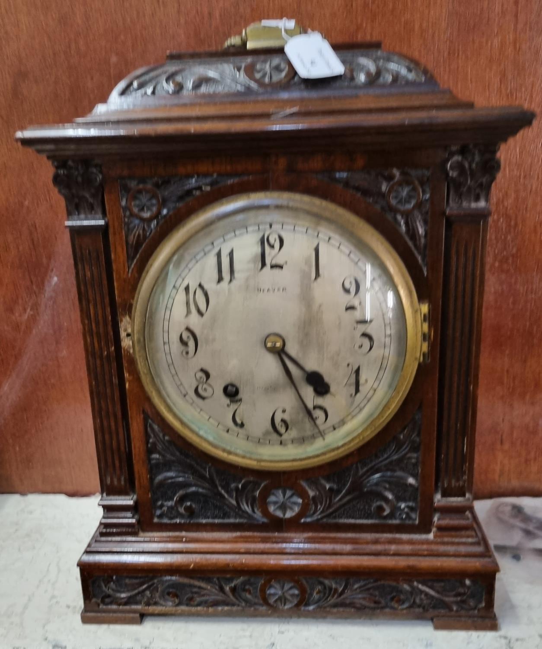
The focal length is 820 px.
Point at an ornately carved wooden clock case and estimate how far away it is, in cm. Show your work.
Location: (362, 493)
Opposite edges: (272, 53), (299, 611)
Span in the image = sqrt((299 - 272)^2 + (611 - 53)^2) = 559 px
Actual span: about 37.5 cm
Depth = focal length * actual span / span in the image = 820 * 37.5 / 559 = 55.0 cm
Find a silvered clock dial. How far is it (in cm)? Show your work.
Location: (277, 330)
Opposite edges: (135, 305), (417, 355)
Span in the image = sqrt((417 - 135)^2 + (355 - 305)^2) = 286 px
Actual span: about 18.9 cm
Depth = focal length * actual span / span in the image = 820 * 18.9 / 286 = 54.2 cm
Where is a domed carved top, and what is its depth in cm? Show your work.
Location: (266, 76)
Opposite edges: (118, 84), (424, 69)
Span in the image = sqrt((424 - 118)^2 + (84 - 69)^2) = 306 px
Actual span: about 20.2 cm
Depth = focal length * actual span / span in the image = 820 * 20.2 / 306 = 54.1 cm
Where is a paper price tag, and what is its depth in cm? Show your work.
Location: (313, 56)
Opposite edges: (288, 41), (343, 74)
Span in the image = sqrt((343 - 288)^2 + (74 - 41)^2) = 64 px
Actual span: about 4.1 cm
Depth = focal length * actual span / span in the image = 820 * 4.1 / 64 = 52.5 cm
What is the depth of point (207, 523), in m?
0.58
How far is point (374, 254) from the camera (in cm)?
52.7
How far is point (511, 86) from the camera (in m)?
0.65
